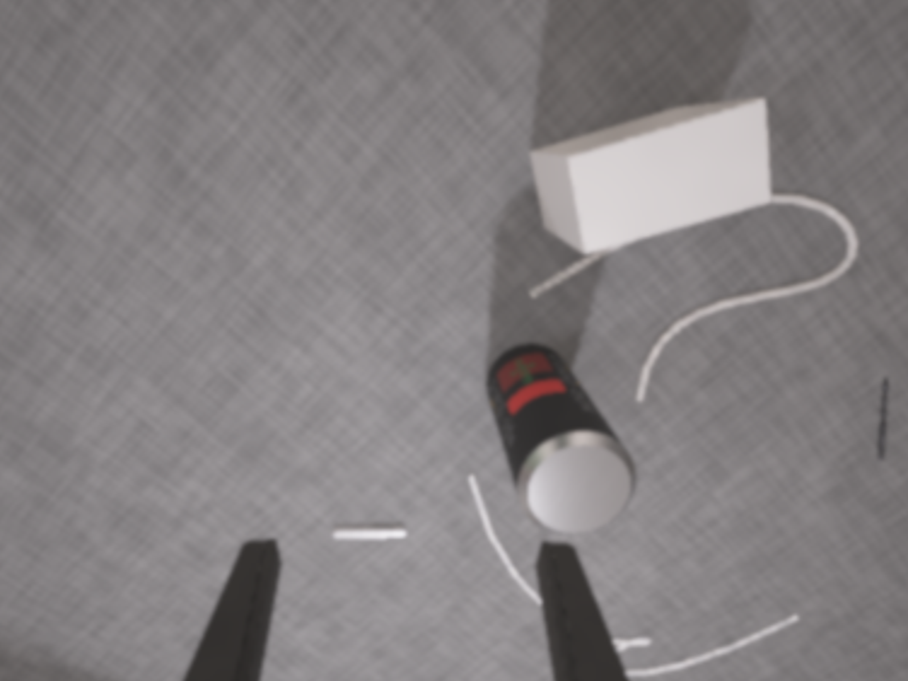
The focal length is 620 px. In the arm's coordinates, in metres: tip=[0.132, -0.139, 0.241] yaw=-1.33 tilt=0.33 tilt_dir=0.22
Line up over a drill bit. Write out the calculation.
Drill bit: at (882, 423)
Spot straight below the gripper: (409, 294)
Error right in the image ≈ 0.311 m
Error up in the image ≈ -0.084 m
Image right, in the arm's axes = (cos(yaw), sin(yaw)) = (cos(-1.33), sin(-1.33)) = (0.238, -0.971)
Image up, in the arm's axes = (-sin(yaw), cos(yaw)) = (0.971, 0.238)
Move = error right × image right + error up × image up = 0.311 × (0.238, -0.971) + (-0.084) × (0.971, 0.238) = (-0.008, -0.322) m
New position = tip + move = (0.132, -0.139) + (-0.008, -0.322) = (0.124, -0.461) m
Length of the move = √((-0.008)² + (-0.322)²) = 0.322 m
Lined up before moving (within 0.02 m)? 0.322 ≥ 0.02, so no
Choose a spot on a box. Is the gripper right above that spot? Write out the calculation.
Box: at (655, 175)
Spot straight below the gripper: (409, 294)
Error right in the image ≈ 0.103 m
Error up in the image ≈ 0.072 m
Image right, in the arm's axes = (cos(yaw), sin(yaw)) = (cos(-1.33), sin(-1.33)) = (0.238, -0.971)
Image up, in the arm's axes = (-sin(yaw), cos(yaw)) = (0.971, 0.238)
Move = error right × image right + error up × image up = 0.103 × (0.238, -0.971) + 0.072 × (0.971, 0.238) = (0.094, -0.083) m
New position = tip + move = (0.132, -0.139) + (0.094, -0.083) = (0.226, -0.222) m
Length of the move = √(0.094² + (-0.083)²) = 0.125 m
Lined up (within 0.02 m)? 0.125 ≥ 0.02, so no
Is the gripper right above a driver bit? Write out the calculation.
Driver bit: at (368, 532)
Spot straight below the gripper: (409, 294)
Error right in the image ≈ -0.029 m
Error up in the image ≈ -0.167 m
Image right, in the arm's axes = (cos(yaw), sin(yaw)) = (cos(-1.33), sin(-1.33)) = (0.238, -0.971)
Image up, in the arm's axes = (-sin(yaw), cos(yaw)) = (0.971, 0.238)
Move = error right × image right + error up × image up = -0.029 × (0.238, -0.971) + (-0.167) × (0.971, 0.238) = (-0.169, -0.012) m
New position = tip + move = (0.132, -0.139) + (-0.169, -0.012) = (-0.037, -0.151) m
Length of the move = √((-0.169)² + (-0.012)²) = 0.169 m
Lined up (within 0.02 m)? 0.169 ≥ 0.02, so no
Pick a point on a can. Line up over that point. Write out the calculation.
Can: at (556, 443)
Spot straight below the gripper: (409, 294)
Error right in the image ≈ 0.063 m
Error up in the image ≈ -0.034 m
Image right, in the arm's axes = (cos(yaw), sin(yaw)) = (cos(-1.33), sin(-1.33)) = (0.238, -0.971)
Image up, in the arm's axes = (-sin(yaw), cos(yaw)) = (0.971, 0.238)
Move = error right × image right + error up × image up = 0.063 × (0.238, -0.971) + (-0.034) × (0.971, 0.238) = (-0.018, -0.069) m
New position = tip + move = (0.132, -0.139) + (-0.018, -0.069) = (0.114, -0.208) m
Length of the move = √((-0.018)² + (-0.069)²) = 0.071 m
Lined up before moving (within 0.02 m)? 0.071 ≥ 0.02, so no
